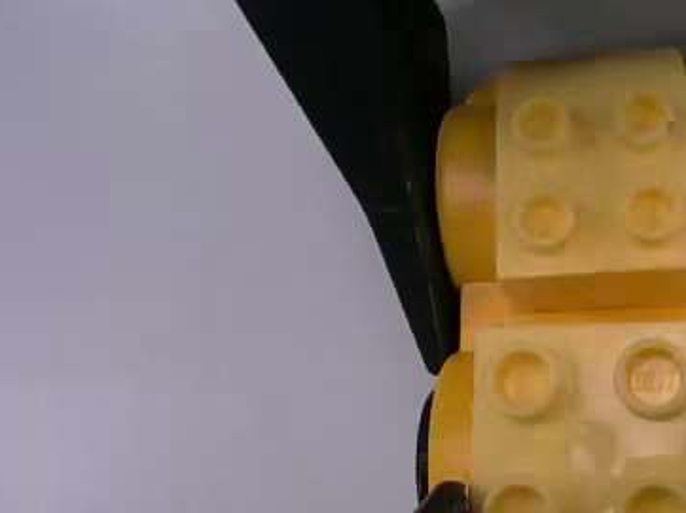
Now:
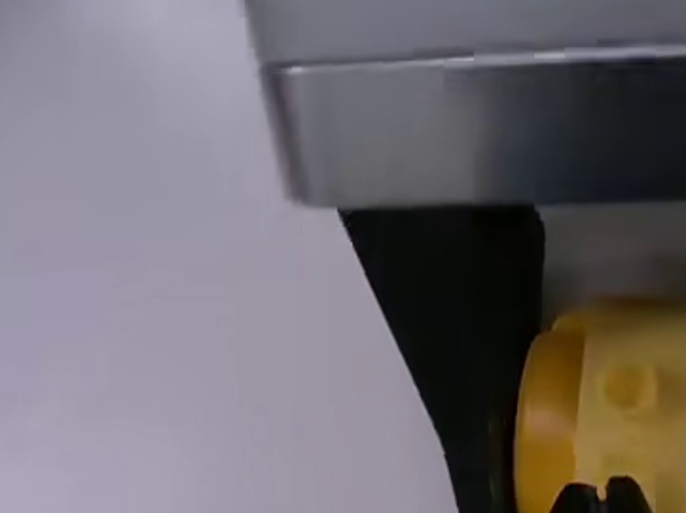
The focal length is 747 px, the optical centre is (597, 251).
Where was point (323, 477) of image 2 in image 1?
[251, 309]
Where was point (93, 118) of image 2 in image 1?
out of view
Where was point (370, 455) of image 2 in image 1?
[296, 283]
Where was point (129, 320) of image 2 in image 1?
[26, 181]
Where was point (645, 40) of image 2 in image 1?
out of view
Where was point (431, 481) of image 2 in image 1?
[359, 301]
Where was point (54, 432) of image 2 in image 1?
out of view
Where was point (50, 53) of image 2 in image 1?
out of view
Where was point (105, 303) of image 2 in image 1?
out of view
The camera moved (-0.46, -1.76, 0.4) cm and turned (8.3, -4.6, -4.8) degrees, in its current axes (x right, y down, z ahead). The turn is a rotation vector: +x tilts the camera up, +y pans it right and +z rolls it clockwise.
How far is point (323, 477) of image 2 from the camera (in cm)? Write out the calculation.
In image 1: (251, 309)
Lens distortion: small
With the camera's turn undone = (251, 309) rotated by (-8.3, 4.6, 4.8) degrees = (308, 389)
Disparity in y = 389 - 477 = -88 px
Pixels from centre = 389 - 251 = 138 px
Depth = (focal length * move down - pixels from centre * move ahead) / disparity = (747 * (-1.76) - 138 * 0.4) / (-88) = (-1314.72 - 55.2) / (-88) = -1369.92 / (-88) = 15.6 cm
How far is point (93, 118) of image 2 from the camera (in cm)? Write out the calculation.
In image 1: out of view, so can't triangulate
Estimated depth: about 21.2 cm
